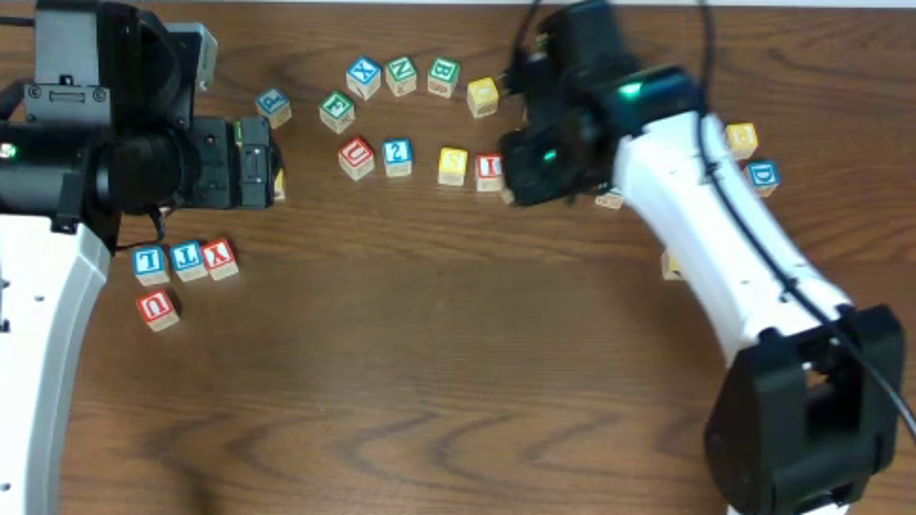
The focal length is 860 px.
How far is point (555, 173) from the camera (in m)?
0.741
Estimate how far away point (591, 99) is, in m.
0.601
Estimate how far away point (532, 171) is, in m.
0.767
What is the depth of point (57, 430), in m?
0.446
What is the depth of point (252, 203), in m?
0.639
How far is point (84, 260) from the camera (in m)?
0.452
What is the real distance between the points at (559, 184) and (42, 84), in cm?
43.3
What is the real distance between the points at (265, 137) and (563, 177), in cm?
26.0
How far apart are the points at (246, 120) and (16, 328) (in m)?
0.267
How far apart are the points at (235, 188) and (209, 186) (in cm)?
2.1
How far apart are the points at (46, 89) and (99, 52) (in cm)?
3.8
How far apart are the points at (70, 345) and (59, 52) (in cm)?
17.1
